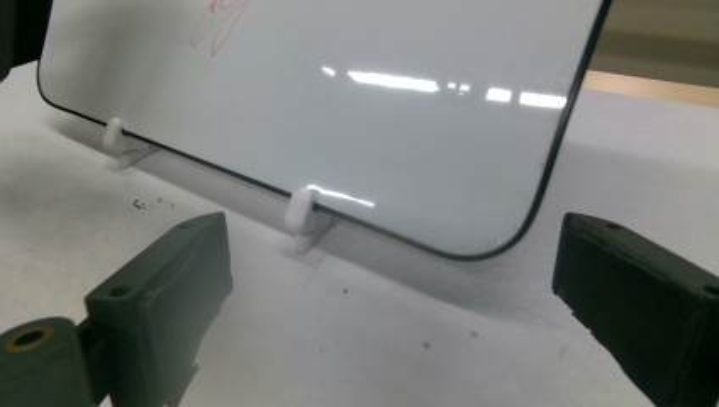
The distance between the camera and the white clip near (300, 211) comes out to 18.8 cm.
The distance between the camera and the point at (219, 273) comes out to 8.6 cm.
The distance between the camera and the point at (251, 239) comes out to 21.2 cm.
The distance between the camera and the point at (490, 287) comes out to 18.1 cm.
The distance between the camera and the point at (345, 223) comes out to 21.9 cm.
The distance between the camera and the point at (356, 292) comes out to 18.3 cm.
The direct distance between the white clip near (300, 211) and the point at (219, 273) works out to 10.2 cm.
